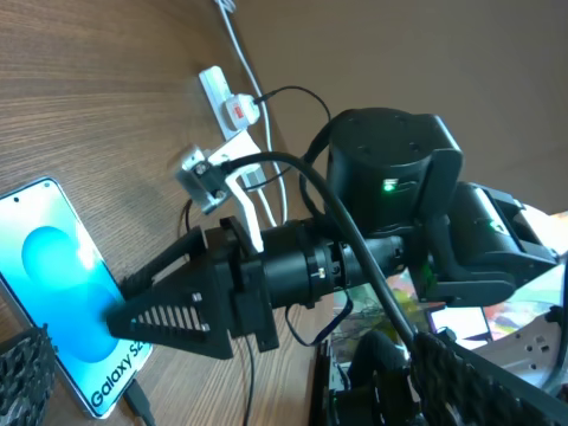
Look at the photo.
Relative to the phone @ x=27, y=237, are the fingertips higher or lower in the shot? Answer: lower
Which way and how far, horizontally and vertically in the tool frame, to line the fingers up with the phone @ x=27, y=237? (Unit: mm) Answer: left: 125 mm, down: 39 mm
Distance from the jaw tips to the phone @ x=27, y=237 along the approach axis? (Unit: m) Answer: approx. 0.126 m
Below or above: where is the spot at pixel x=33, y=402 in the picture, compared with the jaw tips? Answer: below
